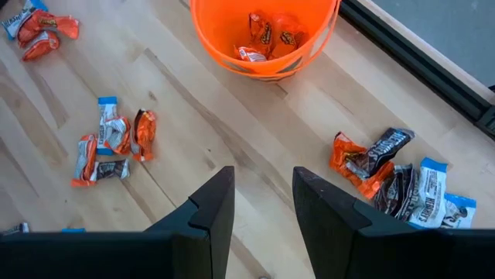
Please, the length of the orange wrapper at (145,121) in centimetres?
roughly 7.6 cm
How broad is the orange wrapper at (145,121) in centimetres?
roughly 2.8 cm
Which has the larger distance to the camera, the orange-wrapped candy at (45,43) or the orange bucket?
the orange-wrapped candy
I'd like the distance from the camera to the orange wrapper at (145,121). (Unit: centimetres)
roughly 37.5 cm
